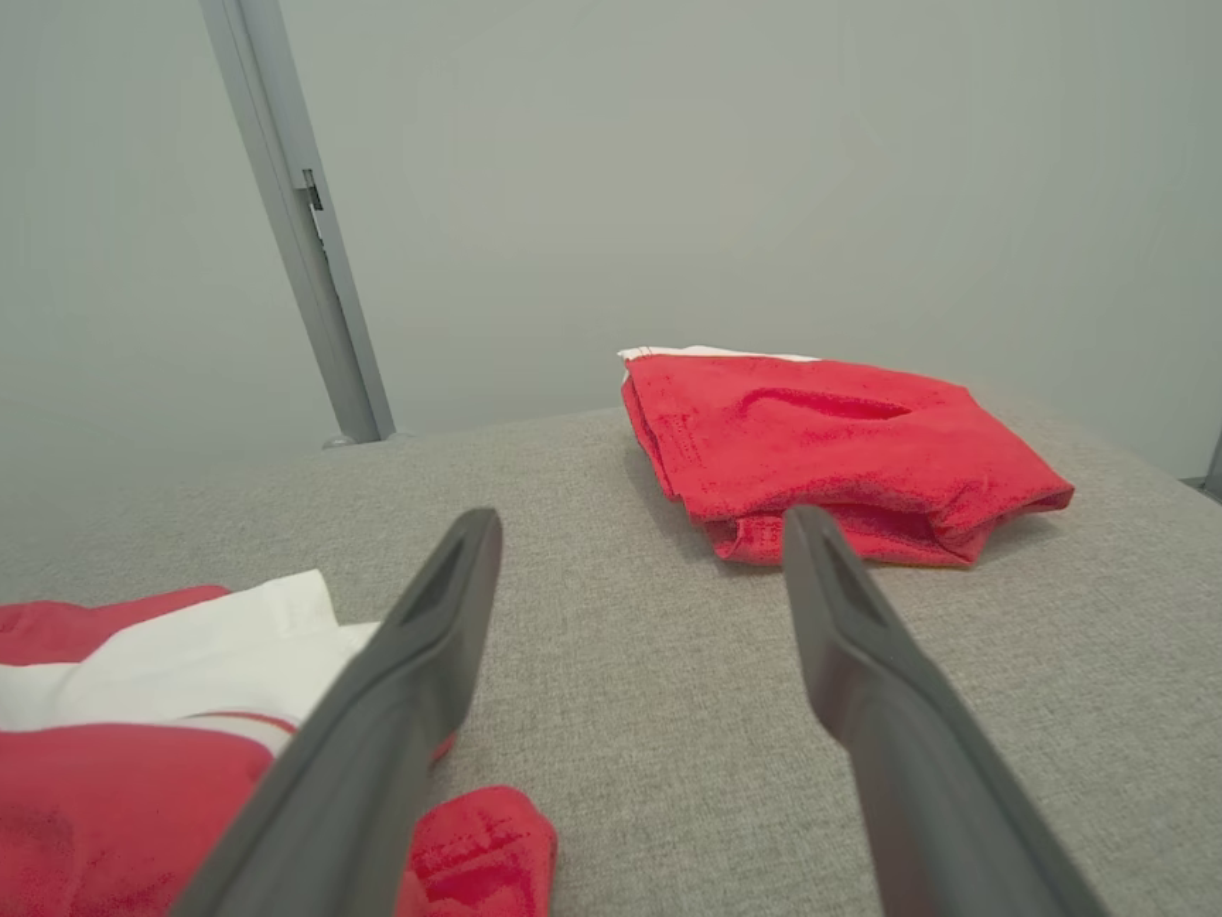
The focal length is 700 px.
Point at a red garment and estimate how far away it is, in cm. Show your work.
Position in the image: (771, 433)
Opposite edges: (643, 447), (1072, 490)
Span in the image = sqrt((1072 - 643)**2 + (490 - 447)**2) = 431 px
Actual span ~ 17.5 cm
Depth = focal length * actual span / span in the image = 700 * 17.5 / 431 = 28.4 cm
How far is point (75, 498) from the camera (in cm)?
39.4
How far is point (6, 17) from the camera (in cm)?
54.1
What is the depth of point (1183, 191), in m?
0.705
